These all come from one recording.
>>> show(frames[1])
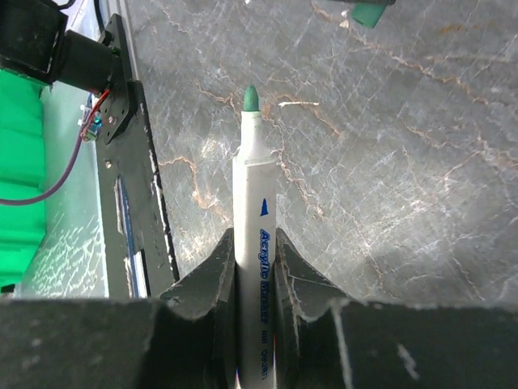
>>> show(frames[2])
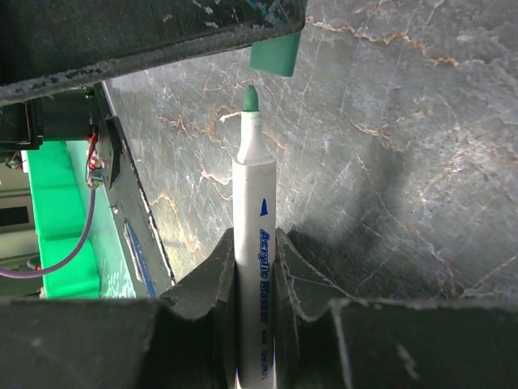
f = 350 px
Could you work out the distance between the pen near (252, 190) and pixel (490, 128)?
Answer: From the pen near (252, 190) to pixel (490, 128) it is 6.0 cm.
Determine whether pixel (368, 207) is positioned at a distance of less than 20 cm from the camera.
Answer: yes
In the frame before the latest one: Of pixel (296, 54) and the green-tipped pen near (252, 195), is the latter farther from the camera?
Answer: no
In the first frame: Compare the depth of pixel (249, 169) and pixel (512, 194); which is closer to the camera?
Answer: Checking pixel (249, 169) against pixel (512, 194), the one with less depth is pixel (249, 169).
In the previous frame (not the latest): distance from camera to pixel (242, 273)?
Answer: The z-distance from the camera to pixel (242, 273) is 10.5 cm.
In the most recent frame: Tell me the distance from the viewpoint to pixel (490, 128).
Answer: Pixel (490, 128) is at a depth of 8.0 cm.
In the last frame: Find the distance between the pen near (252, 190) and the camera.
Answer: Relative to the camera, the pen near (252, 190) sits at a depth of 9.8 cm.
